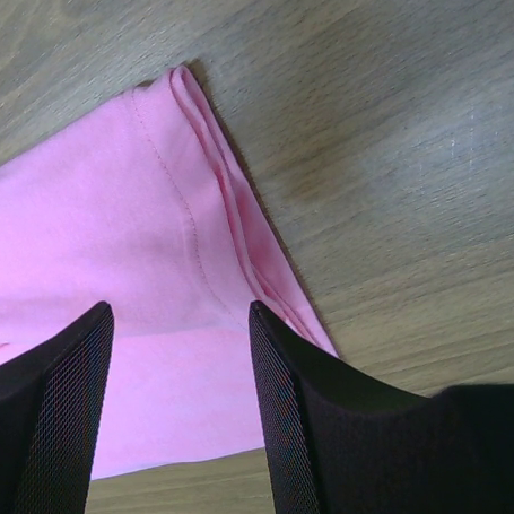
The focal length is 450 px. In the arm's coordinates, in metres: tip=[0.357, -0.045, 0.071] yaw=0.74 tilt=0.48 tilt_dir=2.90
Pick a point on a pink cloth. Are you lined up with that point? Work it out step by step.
Pink cloth: pixel (131, 210)
Going straight down, the gripper lands at: (211, 250)
Error right in the image ≈ -0.040 m
Error up in the image ≈ 0.011 m
Image right, in the arm's axes = (cos(yaw), sin(yaw)) = (cos(0.74), sin(0.74)) = (0.738, 0.674)
Image up, in the arm's axes = (-sin(yaw), cos(yaw)) = (-0.674, 0.738)
Move = error right × image right + error up × image up = -0.040 × (0.738, 0.674) + 0.011 × (-0.674, 0.738) = (-0.037, -0.019) m
Goal = tip + move = (0.357, -0.045) + (-0.037, -0.019) = (0.320, -0.064) m
Distance to move = √((-0.037)² + (-0.019)²) = 0.042 m
Lined up (within 0.02 m)? 0.042 ≥ 0.02, so no
